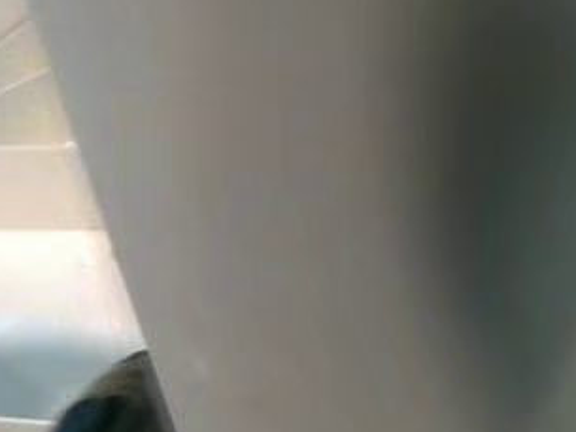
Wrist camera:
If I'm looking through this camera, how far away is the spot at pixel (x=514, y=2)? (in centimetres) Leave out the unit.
4.5
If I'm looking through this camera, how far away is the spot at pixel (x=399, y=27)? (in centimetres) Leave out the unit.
4.4
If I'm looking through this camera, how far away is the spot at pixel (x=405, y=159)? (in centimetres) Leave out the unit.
4.7
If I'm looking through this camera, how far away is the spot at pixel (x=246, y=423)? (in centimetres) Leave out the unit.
5.4
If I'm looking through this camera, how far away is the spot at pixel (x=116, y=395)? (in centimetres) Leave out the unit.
7.3
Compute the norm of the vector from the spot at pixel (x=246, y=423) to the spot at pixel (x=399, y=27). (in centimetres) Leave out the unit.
2.9
